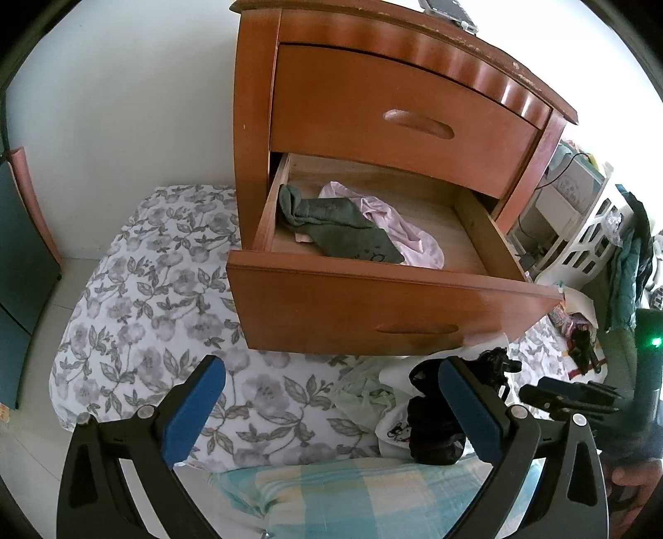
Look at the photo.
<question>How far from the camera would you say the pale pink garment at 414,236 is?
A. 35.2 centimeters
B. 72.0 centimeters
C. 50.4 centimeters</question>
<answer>A</answer>
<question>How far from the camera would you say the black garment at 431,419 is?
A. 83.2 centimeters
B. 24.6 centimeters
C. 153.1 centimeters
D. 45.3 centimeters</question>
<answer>B</answer>
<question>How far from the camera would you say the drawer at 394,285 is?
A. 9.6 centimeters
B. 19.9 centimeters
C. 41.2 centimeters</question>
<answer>B</answer>
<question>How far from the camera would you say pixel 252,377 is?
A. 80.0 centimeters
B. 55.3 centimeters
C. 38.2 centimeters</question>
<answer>C</answer>
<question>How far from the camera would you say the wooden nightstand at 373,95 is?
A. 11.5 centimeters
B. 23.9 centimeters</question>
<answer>B</answer>
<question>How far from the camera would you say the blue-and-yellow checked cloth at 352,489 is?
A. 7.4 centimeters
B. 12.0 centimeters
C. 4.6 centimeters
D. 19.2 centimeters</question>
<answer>D</answer>
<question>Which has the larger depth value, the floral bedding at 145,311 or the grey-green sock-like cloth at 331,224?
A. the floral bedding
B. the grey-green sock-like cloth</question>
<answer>A</answer>
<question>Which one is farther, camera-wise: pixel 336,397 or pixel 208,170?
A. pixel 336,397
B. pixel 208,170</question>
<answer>B</answer>
